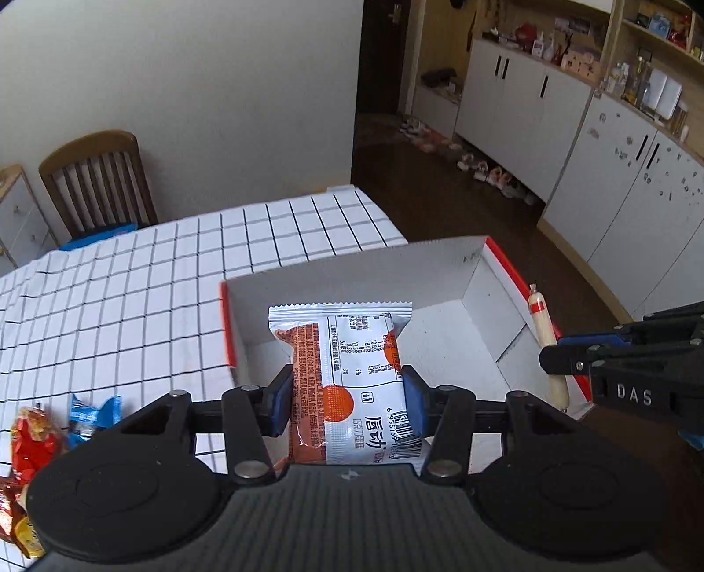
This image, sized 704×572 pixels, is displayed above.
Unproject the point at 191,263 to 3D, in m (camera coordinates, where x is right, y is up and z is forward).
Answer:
(-0.215, 0.041, 0.413)

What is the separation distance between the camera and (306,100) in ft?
3.205

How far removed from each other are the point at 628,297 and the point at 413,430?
5.786 ft

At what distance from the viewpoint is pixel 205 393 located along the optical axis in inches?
11.81

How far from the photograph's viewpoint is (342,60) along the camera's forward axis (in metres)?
0.906

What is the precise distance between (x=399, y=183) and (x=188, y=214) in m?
1.282

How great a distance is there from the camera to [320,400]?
122mm

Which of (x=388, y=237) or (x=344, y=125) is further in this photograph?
(x=344, y=125)

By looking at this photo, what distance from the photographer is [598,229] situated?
1315mm

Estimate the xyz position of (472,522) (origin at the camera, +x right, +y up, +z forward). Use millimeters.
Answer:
(21, -39, 43)

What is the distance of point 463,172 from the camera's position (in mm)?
2109

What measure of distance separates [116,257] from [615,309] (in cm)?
196.6

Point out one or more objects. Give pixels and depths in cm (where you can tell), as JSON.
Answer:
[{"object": "sausage", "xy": [543, 326]}, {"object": "white checked cloth", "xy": [132, 282], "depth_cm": 38.5}]

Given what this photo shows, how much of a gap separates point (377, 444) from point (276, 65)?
1.096m

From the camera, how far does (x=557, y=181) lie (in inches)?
58.50

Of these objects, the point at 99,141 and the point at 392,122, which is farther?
the point at 392,122

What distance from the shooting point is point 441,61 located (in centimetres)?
221.4

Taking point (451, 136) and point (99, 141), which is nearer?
point (99, 141)
